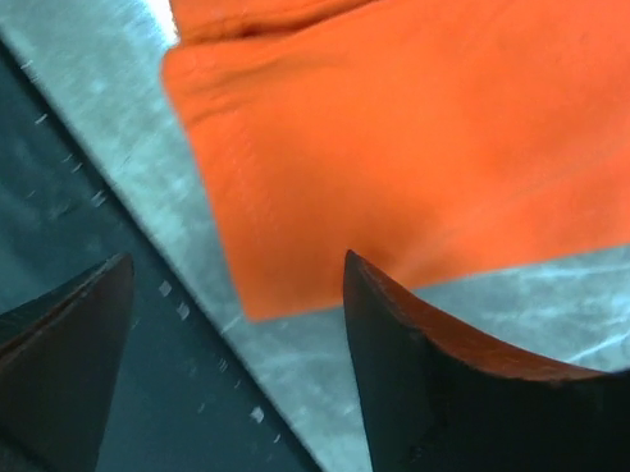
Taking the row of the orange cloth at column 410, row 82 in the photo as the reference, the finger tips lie below it.
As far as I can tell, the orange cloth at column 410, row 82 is 149 mm from the camera.
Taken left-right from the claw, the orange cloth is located 51 mm right.
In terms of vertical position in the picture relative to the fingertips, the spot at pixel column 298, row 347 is further down.
